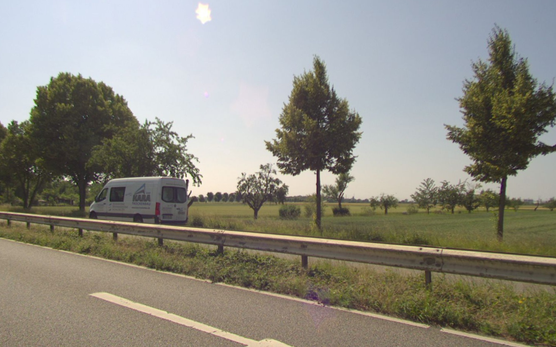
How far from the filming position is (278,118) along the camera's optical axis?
25.5 meters

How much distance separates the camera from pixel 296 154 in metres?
23.4

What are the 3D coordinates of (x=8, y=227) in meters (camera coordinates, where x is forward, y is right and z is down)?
(14.41, -10.29, 2.01)

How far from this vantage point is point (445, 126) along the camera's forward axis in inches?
748

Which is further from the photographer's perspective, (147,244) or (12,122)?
(12,122)

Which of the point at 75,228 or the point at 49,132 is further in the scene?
the point at 49,132

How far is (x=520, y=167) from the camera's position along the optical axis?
17752mm

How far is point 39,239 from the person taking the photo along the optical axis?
11.2 meters

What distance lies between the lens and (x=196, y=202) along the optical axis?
1808 centimetres

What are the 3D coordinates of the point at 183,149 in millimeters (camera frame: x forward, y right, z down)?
(33955, -8113, -2018)

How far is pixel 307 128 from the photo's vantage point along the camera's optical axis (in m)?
22.4

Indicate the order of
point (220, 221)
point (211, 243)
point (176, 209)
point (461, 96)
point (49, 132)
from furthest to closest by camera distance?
point (49, 132)
point (220, 221)
point (461, 96)
point (176, 209)
point (211, 243)

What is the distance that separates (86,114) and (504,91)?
34.3 meters

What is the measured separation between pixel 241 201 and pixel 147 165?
1818 centimetres

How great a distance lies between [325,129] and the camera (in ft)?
80.0

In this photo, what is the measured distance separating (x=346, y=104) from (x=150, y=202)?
1286 centimetres

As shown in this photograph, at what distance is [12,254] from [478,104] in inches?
731

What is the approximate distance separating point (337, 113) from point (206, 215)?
33.5 feet

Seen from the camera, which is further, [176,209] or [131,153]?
[131,153]

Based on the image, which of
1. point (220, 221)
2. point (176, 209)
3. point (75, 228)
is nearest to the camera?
point (75, 228)

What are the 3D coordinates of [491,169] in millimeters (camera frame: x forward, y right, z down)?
(18062, 8949, -155)

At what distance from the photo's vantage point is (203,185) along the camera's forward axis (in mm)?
18662

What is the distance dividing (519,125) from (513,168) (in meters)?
1.76
